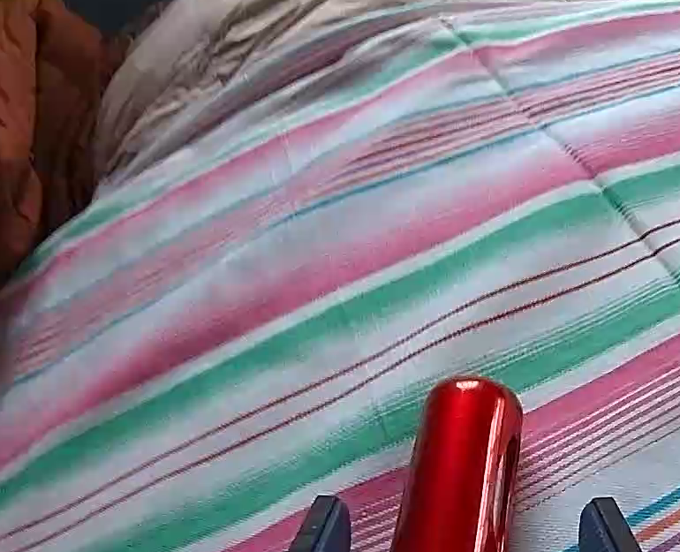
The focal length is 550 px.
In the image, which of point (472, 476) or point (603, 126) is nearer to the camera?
point (472, 476)

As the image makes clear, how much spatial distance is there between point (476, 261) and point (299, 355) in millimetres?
65

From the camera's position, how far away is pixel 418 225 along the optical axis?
19.2cm

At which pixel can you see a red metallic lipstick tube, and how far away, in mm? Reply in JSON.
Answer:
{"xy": [458, 533], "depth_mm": 102}

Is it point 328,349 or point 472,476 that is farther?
point 328,349

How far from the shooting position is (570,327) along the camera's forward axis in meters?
0.148

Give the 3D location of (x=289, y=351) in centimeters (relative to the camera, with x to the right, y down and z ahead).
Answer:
(-1.7, 2.4, 17.5)

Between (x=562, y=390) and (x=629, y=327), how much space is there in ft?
0.096

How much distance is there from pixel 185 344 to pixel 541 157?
15.1 cm

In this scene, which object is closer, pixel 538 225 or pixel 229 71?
pixel 538 225

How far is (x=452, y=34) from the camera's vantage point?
0.271 meters

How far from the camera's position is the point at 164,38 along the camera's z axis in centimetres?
43.0

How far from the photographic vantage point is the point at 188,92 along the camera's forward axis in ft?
1.251

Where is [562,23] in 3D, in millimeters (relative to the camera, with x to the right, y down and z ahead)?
(114, -146, 262)

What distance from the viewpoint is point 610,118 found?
0.658ft

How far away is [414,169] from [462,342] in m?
0.084

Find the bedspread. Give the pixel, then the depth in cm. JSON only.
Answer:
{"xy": [290, 295], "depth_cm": 19.1}

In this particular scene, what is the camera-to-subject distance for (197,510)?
151 millimetres

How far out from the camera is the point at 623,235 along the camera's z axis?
0.530ft
